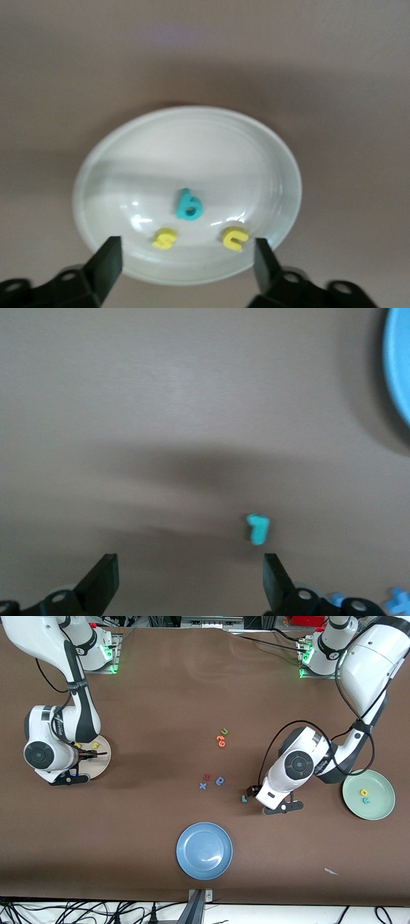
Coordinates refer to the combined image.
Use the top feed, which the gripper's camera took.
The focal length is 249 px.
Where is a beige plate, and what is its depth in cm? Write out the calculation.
Location: (211, 141)
Opposite edges: (73, 211), (300, 180)
Size in the image = sqrt((300 - 73)^2 + (211 - 180)^2) = 229 px
Real size ≈ 19.6 cm
Depth = focal length * real size / size in the image = 249 * 19.6 / 229 = 21.3 cm
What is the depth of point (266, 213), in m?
0.252
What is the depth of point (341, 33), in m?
0.186
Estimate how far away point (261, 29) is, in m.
0.179
